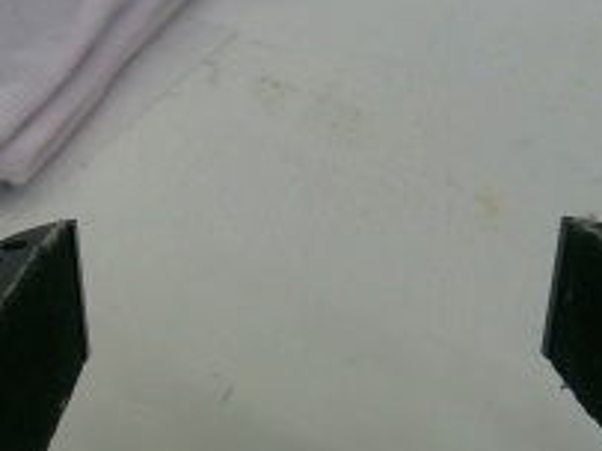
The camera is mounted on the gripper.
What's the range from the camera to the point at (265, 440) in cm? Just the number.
14.8

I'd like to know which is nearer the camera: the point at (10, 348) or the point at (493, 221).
point at (10, 348)

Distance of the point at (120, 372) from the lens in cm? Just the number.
16.1

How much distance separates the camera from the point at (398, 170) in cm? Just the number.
21.0

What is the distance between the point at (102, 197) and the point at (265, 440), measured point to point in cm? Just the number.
10.0

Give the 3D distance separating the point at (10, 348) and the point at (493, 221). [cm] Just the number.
15.2

